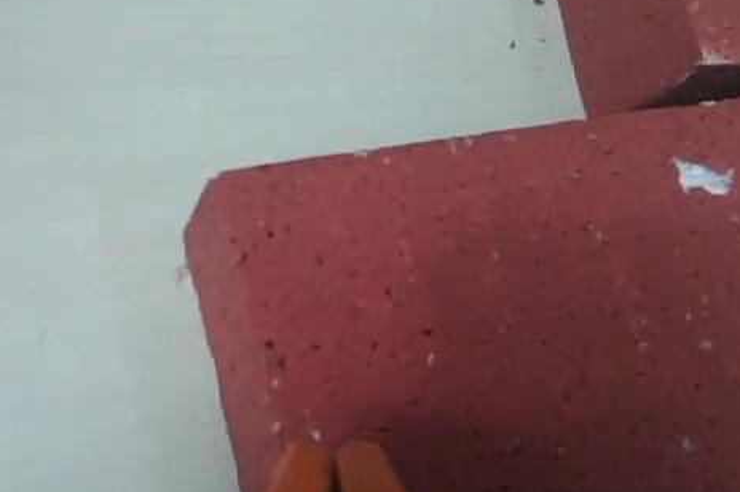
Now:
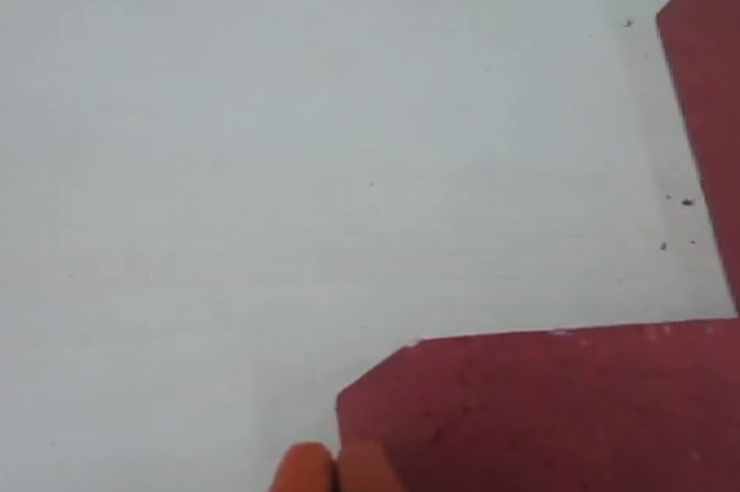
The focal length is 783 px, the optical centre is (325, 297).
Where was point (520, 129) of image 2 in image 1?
out of view
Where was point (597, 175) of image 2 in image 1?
out of view
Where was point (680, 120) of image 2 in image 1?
out of view
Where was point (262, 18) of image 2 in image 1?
out of view
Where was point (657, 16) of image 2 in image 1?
out of view
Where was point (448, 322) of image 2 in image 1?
[294, 129]
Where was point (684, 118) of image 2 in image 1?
out of view
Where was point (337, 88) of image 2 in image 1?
out of view
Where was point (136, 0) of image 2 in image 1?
out of view
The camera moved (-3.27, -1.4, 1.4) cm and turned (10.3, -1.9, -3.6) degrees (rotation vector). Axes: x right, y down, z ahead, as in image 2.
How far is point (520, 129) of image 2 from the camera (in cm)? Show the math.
In image 1: out of view, so can't triangulate
Estimated depth ≈ 24.0 cm
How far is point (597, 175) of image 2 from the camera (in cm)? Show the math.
In image 1: out of view, so can't triangulate
Estimated depth ≈ 24.3 cm
